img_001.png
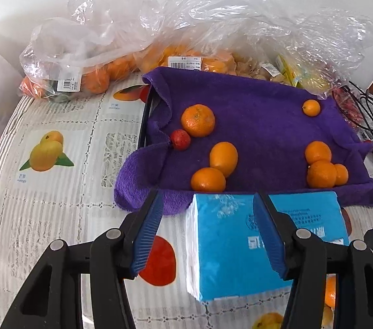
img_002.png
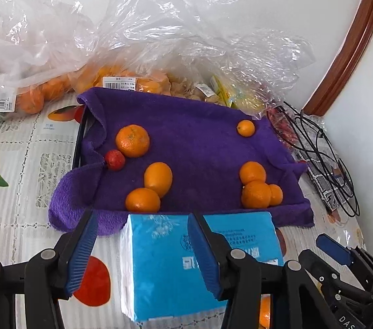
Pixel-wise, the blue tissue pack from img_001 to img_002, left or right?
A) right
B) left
B
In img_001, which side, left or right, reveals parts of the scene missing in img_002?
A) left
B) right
A
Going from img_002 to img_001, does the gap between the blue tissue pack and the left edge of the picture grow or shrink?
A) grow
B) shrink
A
